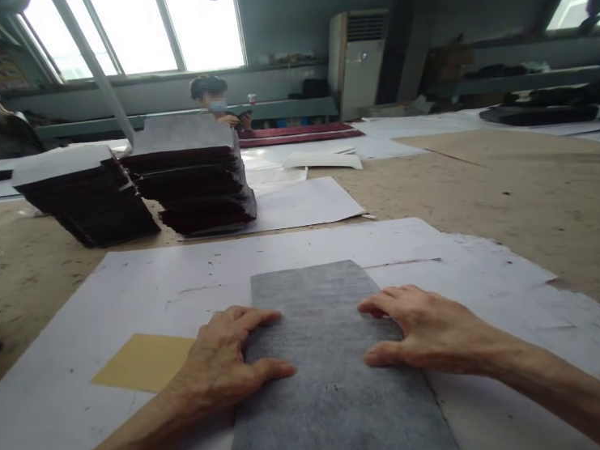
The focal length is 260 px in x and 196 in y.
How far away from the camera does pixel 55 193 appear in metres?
0.38

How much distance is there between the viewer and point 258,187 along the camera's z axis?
72.1cm

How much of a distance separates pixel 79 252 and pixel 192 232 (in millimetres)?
222

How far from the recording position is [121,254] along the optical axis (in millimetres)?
448

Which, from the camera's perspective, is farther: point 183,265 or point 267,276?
point 183,265

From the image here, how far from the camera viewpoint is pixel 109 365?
0.24 meters

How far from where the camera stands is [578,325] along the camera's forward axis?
285 mm

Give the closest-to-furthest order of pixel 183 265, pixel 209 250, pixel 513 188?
pixel 183 265 → pixel 209 250 → pixel 513 188

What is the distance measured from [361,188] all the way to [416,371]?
20.94 inches

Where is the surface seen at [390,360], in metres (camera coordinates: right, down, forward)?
(0.078, 0.158, 0.228)

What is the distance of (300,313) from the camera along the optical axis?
0.29 meters

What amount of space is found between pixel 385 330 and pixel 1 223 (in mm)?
889

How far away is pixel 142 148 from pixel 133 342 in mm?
388

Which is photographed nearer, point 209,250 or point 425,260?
point 425,260

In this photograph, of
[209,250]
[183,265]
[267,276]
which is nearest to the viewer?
[267,276]

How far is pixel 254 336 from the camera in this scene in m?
0.27

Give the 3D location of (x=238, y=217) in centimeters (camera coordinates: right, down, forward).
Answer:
(-11.9, -1.7, 48.6)

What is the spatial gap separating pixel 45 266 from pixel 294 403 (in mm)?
505

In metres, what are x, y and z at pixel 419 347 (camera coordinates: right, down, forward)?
(0.090, 0.124, 0.201)

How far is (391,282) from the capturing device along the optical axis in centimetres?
34.8

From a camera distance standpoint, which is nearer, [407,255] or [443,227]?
[407,255]

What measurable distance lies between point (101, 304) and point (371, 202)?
21.72 inches

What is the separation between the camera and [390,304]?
9.44 inches
